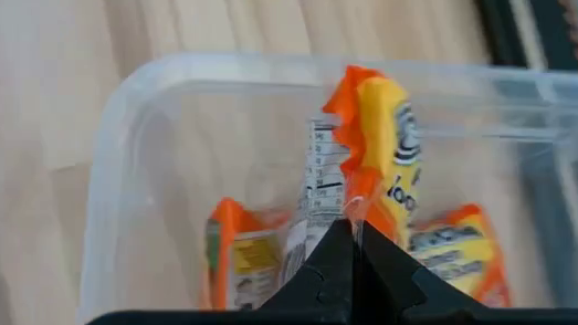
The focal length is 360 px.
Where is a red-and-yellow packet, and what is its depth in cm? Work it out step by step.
Pixel: (378, 132)
Edge pixels: (356, 67), (403, 244)
Size in the image = √((403 - 356)² + (244 - 67)²) = 183 px
True size ≈ 6.1 cm
Distance = focal length · true size / size in the image = 360 · 6.1 / 183 = 12.0 cm
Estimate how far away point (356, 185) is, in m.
0.113
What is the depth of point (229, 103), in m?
0.270
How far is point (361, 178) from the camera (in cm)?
11.3
